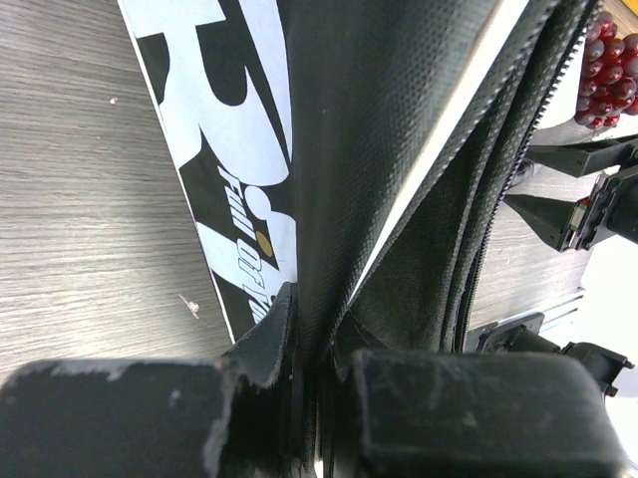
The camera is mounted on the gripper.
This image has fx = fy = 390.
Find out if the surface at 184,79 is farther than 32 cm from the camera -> No
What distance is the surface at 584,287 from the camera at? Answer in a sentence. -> I'd estimate 80 cm.
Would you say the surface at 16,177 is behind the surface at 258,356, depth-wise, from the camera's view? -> Yes
